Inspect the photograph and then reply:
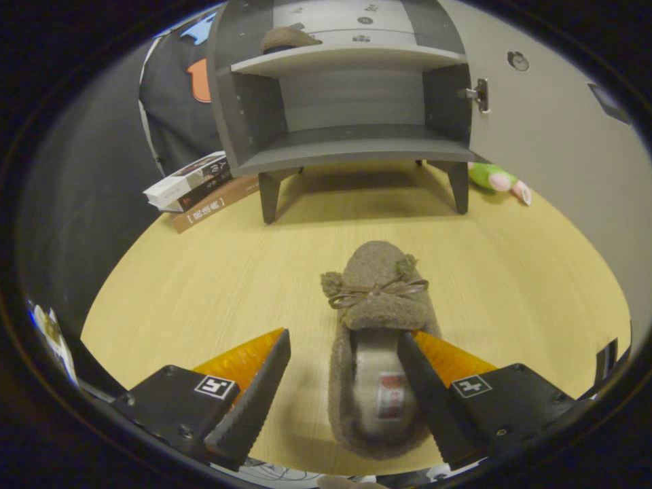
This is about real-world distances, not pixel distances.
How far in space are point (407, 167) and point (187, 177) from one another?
53.5 centimetres

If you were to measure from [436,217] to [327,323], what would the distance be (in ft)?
0.898

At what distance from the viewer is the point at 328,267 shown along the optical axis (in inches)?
10.75

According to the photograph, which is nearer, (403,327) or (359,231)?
(403,327)

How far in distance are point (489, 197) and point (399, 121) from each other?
0.303 m

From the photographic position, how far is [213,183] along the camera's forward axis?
445mm

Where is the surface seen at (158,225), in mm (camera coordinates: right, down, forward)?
(-462, -60, 464)

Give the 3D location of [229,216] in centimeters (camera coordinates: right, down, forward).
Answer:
(-20.8, -6.9, 43.3)

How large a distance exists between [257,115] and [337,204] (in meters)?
0.253

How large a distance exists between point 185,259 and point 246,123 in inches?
11.00

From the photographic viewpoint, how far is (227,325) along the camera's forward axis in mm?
204

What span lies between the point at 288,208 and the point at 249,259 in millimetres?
160

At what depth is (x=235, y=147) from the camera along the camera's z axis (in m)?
0.268

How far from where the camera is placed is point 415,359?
98 mm

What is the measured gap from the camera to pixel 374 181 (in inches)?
18.43

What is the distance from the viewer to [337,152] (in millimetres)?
272

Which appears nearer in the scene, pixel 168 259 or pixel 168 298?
pixel 168 298

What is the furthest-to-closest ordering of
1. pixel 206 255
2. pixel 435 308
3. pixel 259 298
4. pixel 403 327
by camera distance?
pixel 206 255 → pixel 259 298 → pixel 435 308 → pixel 403 327

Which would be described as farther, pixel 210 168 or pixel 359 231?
pixel 210 168

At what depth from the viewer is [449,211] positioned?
348mm

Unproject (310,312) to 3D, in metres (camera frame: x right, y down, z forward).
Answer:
(-0.016, 0.079, 0.214)

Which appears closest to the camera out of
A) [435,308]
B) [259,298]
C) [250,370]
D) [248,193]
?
[250,370]

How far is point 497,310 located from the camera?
0.173 m
